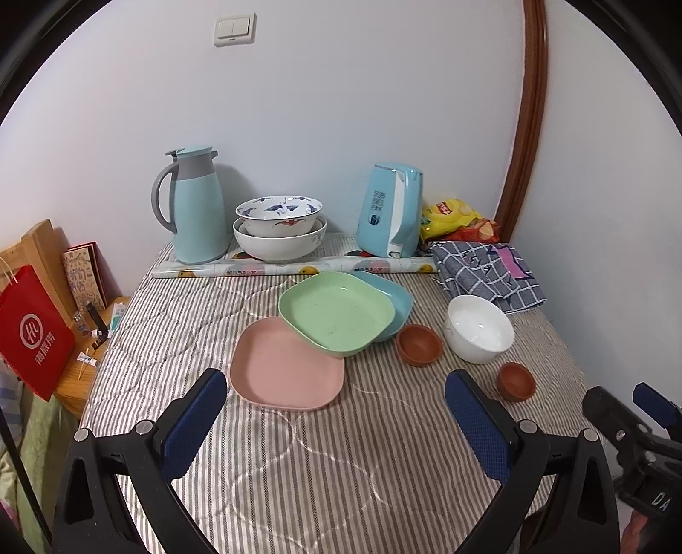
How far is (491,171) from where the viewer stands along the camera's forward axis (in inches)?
24.75

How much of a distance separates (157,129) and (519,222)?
3.452ft

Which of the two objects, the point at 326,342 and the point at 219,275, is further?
the point at 219,275

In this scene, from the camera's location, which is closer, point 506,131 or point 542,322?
point 542,322

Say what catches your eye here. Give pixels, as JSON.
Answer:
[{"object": "blue plate", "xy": [388, 298]}, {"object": "red bag", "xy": [36, 336]}]

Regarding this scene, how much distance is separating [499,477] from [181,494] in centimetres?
30.2

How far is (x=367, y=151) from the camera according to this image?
0.563 m

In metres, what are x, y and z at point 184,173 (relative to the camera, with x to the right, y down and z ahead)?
(-0.290, -0.234, 0.399)

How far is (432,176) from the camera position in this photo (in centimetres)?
62.5

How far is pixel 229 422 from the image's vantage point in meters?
0.269

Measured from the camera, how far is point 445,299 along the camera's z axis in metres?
0.492

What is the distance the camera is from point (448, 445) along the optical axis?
0.872 feet

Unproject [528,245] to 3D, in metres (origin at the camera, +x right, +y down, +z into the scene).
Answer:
(0.592, -0.156, 0.640)

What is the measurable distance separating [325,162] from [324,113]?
0.407ft

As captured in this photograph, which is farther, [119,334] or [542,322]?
[542,322]

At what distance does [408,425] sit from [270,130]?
0.621 m

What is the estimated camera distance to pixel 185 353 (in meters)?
0.338

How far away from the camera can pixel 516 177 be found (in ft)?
1.984
